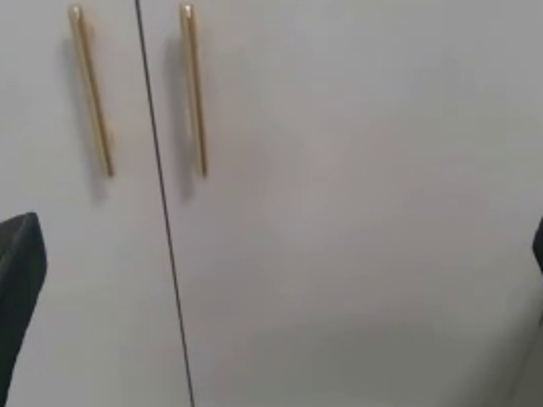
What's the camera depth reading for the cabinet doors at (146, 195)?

59.2 centimetres

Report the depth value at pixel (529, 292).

70.2 centimetres

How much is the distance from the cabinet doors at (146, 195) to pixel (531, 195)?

35.4 centimetres

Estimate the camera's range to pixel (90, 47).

50.3 centimetres

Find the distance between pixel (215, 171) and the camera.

58.0 centimetres

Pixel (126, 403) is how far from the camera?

77.8 centimetres

